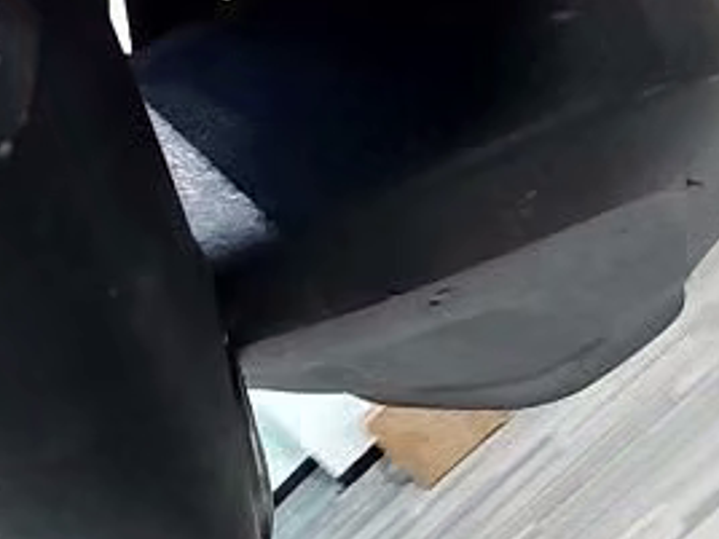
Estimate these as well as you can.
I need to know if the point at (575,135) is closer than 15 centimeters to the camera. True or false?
True.

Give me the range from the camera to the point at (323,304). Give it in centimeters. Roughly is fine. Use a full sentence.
The camera is separated from the point at (323,304) by 8 centimeters.

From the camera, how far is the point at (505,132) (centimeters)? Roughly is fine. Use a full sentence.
In this image, the depth of the point at (505,132) is roughly 8 centimeters.

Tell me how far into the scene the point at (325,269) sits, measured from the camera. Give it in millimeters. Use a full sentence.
The point at (325,269) is at a depth of 83 millimeters.

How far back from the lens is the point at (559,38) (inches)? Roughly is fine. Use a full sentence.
Seen from the camera, the point at (559,38) lies at a depth of 3 inches.

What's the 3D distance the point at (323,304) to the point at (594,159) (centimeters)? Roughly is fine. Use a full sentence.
The direct distance between the point at (323,304) and the point at (594,159) works out to 3 centimeters.

